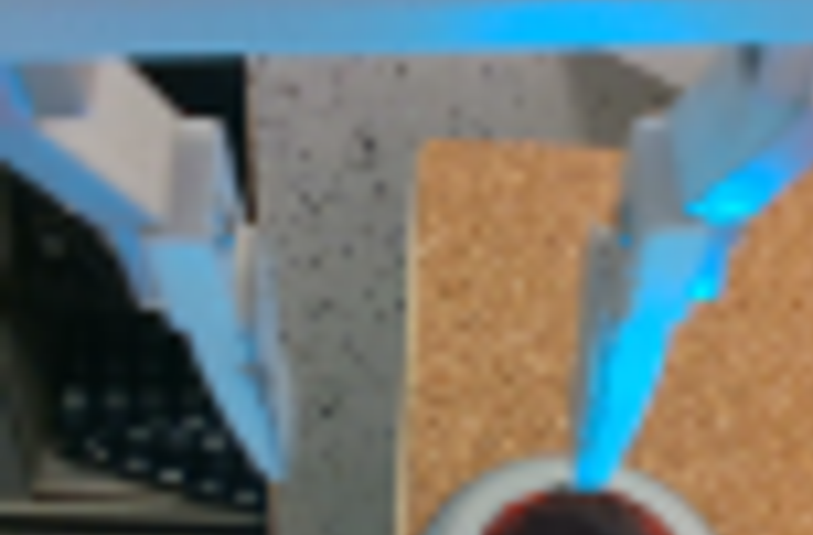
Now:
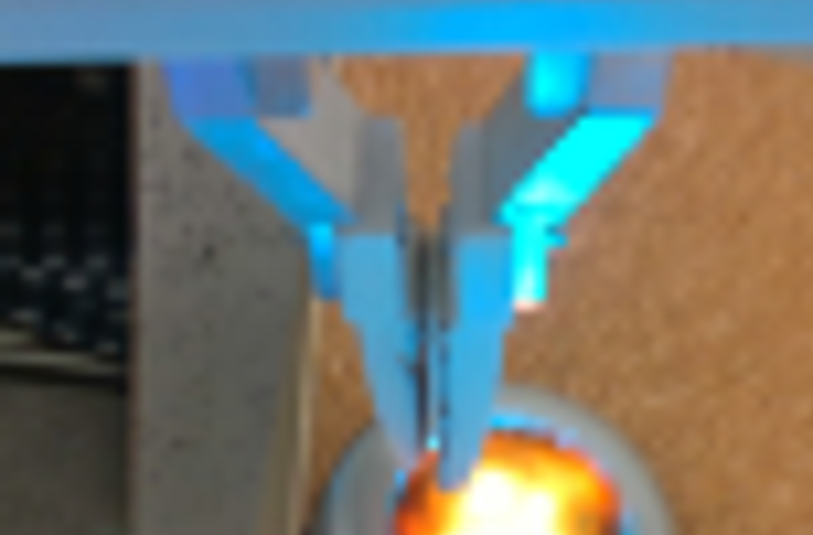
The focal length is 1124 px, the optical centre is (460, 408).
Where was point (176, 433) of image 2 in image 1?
out of view
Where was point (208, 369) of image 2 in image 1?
[340, 507]
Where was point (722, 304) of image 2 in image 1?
[781, 380]
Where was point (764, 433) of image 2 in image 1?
out of view
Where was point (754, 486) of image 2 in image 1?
out of view
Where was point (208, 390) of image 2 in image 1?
[342, 528]
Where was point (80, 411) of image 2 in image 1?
out of view
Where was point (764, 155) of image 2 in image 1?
out of view
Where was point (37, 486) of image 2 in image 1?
out of view
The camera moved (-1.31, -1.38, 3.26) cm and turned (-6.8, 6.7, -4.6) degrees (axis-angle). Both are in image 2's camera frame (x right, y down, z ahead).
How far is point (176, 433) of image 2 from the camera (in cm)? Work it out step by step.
In image 1: out of view, so can't triangulate
Estimated depth ≈ 150.3 cm
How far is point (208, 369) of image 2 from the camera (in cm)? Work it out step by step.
In image 1: (340, 507)
Lens distortion: small
Corrected for the turn = (340, 507) rotated by (6.8, -6.7, 4.6) degrees = (203, 359)
Disparity in y = 359 - 369 = -10 px
Pixels from centre = 359 - 408 = -49 px
Depth = (focal length · move down - pixels from centre · move ahead) / disparity = (1124 · (-1.38) - (-49) · 3.26) / (-10) = (-1551.12 - (-159.74)) / (-10) = -1391.38 / (-10) = 139.1 cm
